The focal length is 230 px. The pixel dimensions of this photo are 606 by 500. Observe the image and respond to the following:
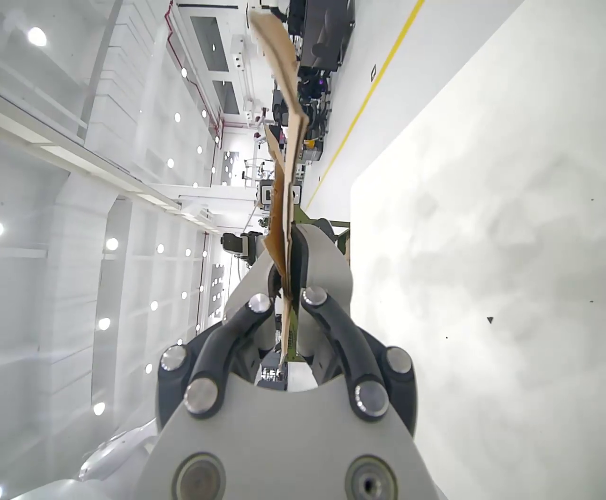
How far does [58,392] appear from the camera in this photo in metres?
3.109

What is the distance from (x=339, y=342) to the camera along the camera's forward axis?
7.1 centimetres

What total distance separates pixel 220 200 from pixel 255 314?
17.893 ft

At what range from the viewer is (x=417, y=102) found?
1.271 meters

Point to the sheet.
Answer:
(284, 199)

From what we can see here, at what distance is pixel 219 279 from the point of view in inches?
277.72

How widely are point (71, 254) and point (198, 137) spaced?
14.811 feet

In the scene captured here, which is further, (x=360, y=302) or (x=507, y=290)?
(x=360, y=302)

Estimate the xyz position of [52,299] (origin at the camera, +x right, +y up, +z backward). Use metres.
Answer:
(-3.685, -0.865, -3.191)

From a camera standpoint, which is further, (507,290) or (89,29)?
(89,29)

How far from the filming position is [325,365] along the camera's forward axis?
8.1 centimetres

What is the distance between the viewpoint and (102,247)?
4.045 meters

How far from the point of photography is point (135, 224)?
15.136 ft

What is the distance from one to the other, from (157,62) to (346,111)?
4531 millimetres

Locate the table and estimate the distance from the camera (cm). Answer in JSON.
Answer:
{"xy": [473, 189], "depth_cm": 27.1}

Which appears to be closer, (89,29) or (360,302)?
(360,302)

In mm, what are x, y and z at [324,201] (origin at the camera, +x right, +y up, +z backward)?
(400, 566, -3217)

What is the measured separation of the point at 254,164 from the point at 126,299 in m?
4.525

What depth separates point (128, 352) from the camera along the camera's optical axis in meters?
4.320
